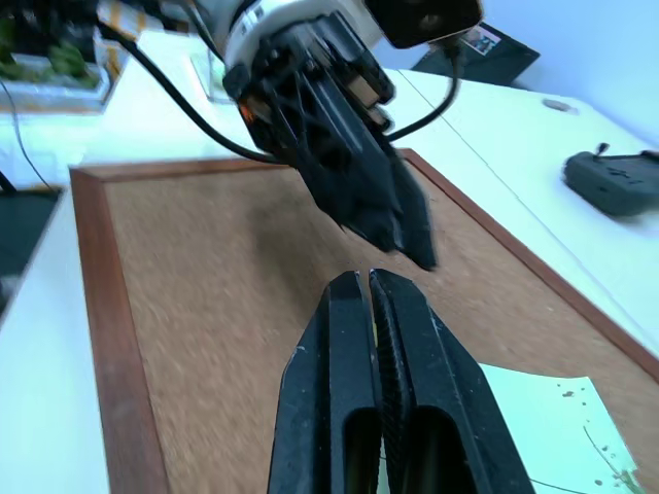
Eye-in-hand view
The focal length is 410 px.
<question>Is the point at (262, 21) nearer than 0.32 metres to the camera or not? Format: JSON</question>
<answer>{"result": true}</answer>
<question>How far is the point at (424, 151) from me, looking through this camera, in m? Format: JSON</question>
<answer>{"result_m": 0.441}</answer>
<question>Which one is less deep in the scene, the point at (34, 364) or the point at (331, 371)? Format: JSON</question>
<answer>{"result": "point at (331, 371)"}</answer>
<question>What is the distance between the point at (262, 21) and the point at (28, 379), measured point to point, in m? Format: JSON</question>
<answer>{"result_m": 0.174}</answer>
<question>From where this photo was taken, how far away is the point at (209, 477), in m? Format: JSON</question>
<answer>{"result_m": 0.144}</answer>
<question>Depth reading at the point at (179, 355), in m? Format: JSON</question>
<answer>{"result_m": 0.177}</answer>
